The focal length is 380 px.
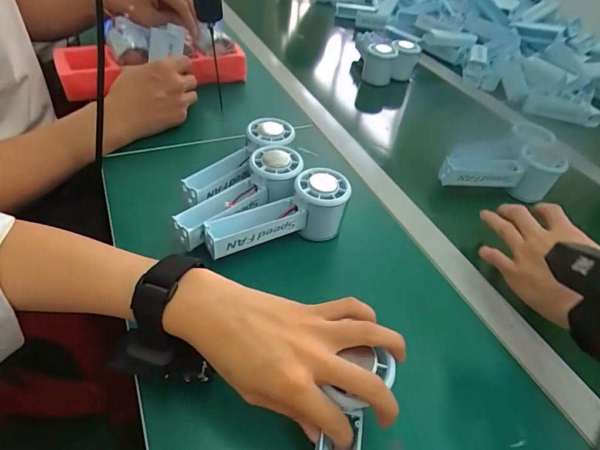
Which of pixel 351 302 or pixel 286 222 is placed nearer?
pixel 351 302

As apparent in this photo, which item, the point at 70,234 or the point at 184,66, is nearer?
the point at 70,234

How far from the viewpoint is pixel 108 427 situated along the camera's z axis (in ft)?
2.853

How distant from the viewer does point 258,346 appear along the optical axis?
0.742 ft

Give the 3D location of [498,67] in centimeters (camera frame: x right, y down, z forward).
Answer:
(37.6, -29.8, 71.1)

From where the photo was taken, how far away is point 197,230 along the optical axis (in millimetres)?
351

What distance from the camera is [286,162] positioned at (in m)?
0.399

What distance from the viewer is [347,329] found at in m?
0.243

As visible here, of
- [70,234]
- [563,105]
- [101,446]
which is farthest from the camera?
[101,446]

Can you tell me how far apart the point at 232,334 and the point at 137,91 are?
0.373 metres

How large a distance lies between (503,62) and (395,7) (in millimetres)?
370

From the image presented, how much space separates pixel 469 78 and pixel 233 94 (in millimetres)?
465

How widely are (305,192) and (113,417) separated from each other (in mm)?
821

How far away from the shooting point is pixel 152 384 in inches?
11.01

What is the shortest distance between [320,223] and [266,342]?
179 mm

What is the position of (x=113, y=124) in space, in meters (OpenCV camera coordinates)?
(-0.228, -0.122, 0.460)

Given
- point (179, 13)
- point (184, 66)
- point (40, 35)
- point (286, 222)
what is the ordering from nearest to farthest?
point (286, 222) → point (184, 66) → point (179, 13) → point (40, 35)

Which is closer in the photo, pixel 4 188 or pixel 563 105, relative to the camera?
pixel 4 188

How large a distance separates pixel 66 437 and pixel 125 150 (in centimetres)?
73.9

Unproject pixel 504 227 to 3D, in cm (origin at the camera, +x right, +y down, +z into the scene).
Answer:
(20.6, 0.3, 37.9)

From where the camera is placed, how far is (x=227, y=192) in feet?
1.278

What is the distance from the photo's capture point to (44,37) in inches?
29.76

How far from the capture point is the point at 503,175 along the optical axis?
1.589 ft
